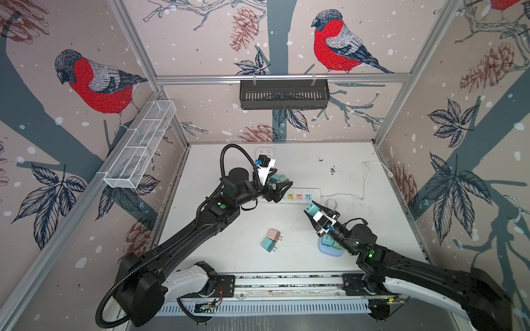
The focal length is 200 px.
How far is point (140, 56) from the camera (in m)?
0.846
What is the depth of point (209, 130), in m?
1.216
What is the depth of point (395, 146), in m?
1.113
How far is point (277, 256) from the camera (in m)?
0.834
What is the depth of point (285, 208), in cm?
96.8
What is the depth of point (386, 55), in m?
0.889
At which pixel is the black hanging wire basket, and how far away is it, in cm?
(255, 95), 95.8 cm
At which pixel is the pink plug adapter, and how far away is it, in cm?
(273, 235), 84.9 cm
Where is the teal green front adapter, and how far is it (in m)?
(270, 245), 0.822 m
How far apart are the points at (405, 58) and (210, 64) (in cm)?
87.4
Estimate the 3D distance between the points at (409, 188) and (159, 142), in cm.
116.3
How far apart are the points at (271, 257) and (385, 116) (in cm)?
95.8
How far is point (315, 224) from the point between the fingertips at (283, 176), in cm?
19.5
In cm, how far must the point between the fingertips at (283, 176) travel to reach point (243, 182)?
20.5
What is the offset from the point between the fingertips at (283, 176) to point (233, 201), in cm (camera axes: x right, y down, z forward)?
-15.4, 5.8, -14.3
